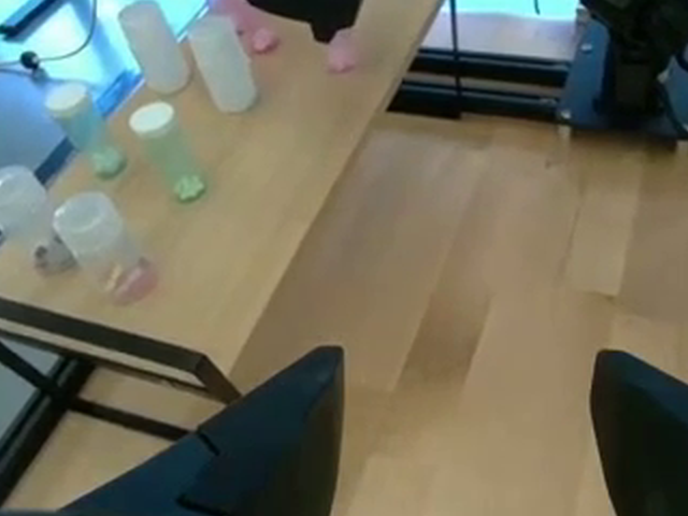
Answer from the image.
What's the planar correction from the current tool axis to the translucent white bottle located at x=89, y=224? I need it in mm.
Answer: left 179; down 49
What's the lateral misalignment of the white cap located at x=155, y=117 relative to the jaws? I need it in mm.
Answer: left 161
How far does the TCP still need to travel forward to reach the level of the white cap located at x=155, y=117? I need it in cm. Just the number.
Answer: 31.8
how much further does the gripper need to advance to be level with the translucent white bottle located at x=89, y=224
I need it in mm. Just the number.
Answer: 253
